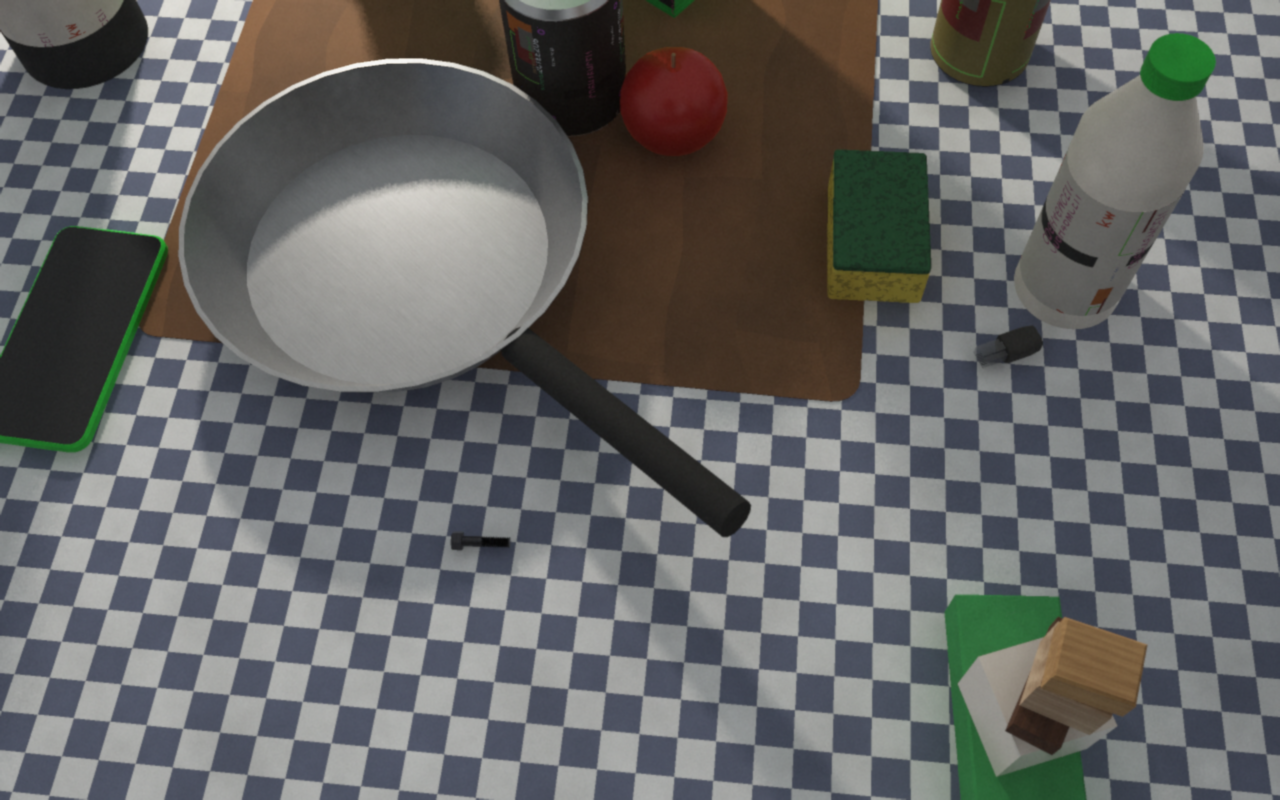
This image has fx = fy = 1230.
> Please estimate how far the bottle at pixel (x=1116, y=188) lies from the phone at pixel (x=75, y=335). Give it in millimetres. Format: JSON
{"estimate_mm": 589}
> Measure pixel (x=117, y=670) to the bolt at pixel (x=477, y=541), straight line. Give it in millimetres. Format: JSON
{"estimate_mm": 198}
> Give me the depth of the block at pixel (x=1094, y=667). Give it in millimetres. Format: JSON
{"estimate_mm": 487}
> Give me the range from the camera to pixel (x=921, y=294). Give it in millimetres. Format: JSON
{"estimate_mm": 724}
> Depth of the bolt at pixel (x=477, y=541) from the viewer (millimetres)? Format: JSON
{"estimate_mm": 663}
> Less than 1000 mm between the lens and the bottle at pixel (x=1116, y=188)? Format: JSON
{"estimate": true}
> Need depth of pixel (x=728, y=114) from the camera. Give it in millimetres. Format: JSON
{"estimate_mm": 807}
